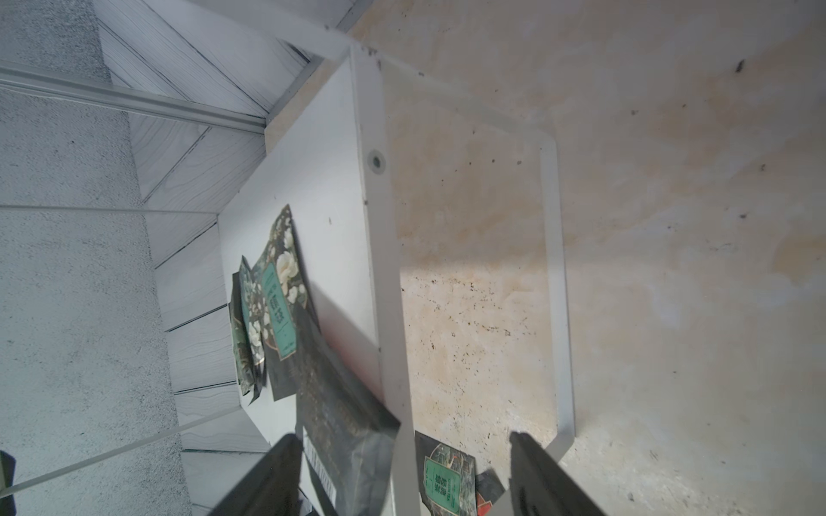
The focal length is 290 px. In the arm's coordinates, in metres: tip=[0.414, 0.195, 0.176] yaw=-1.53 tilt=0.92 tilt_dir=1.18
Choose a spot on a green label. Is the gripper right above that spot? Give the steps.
Green label: pixel (279, 312)
Spot straight below the gripper: (409, 439)
Error right in the picture ≈ -0.109 m
Error up in the picture ≈ 0.018 m
Picture right, in the arm's axes = (cos(yaw), sin(yaw)) = (cos(-1.53), sin(-1.53)) = (0.041, -0.999)
Picture up, in the arm's axes = (-sin(yaw), cos(yaw)) = (0.999, 0.041)
Move = error right × picture right + error up × picture up = -0.109 × (0.041, -0.999) + 0.018 × (0.999, 0.041) = (0.014, 0.110) m
Goal = tip + move = (0.414, 0.195) + (0.014, 0.110) = (0.428, 0.305) m
Length of the move = √(0.014² + 0.110²) = 0.111 m
Lined up (within 0.02 m)? 0.111 ≥ 0.02, so no
